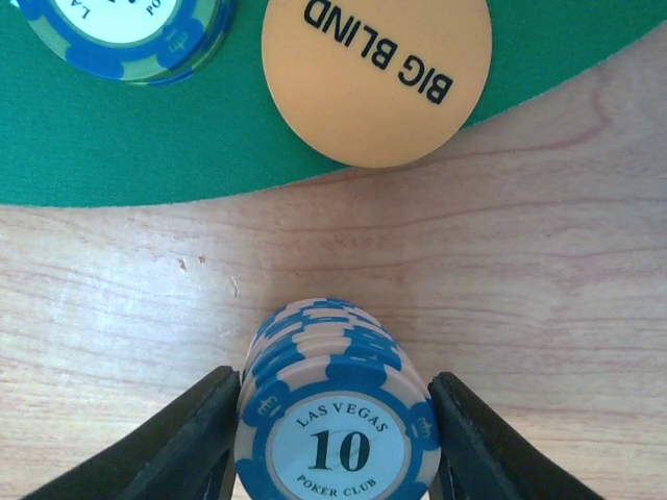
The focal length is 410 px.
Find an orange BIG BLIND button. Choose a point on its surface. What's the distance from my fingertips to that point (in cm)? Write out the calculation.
Where the fingertips would meet: pixel (338, 393), depth ≈ 9.5 cm
Orange BIG BLIND button: pixel (376, 80), depth ≈ 8.7 cm
Forward = object depth - fingertip depth = 8.7 - 9.5 = -0.8 cm
Right of the fingertips ≈ 0.8 cm
Down from the fingertips ≈ -7.0 cm
Straight-line distance = √(forward² + right² + down²) = √((-0.8)² + 0.8² + (-7.0)²) = 7.1 cm
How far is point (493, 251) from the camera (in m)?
0.10
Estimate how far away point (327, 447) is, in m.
0.08
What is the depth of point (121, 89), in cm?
9.1
